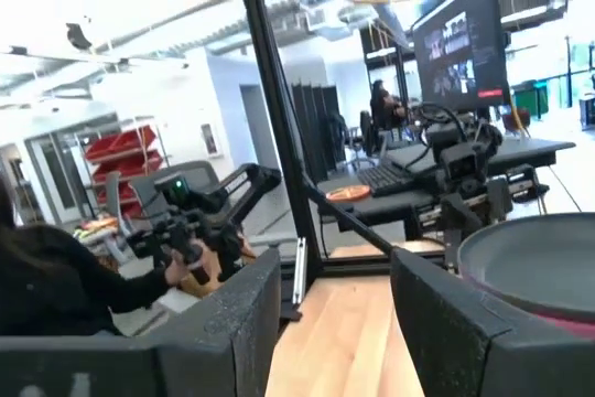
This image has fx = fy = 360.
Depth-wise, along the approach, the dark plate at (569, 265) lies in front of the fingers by 204 mm.
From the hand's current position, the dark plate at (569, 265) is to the right.
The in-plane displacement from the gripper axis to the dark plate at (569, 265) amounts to 246 mm to the right and 123 mm down.
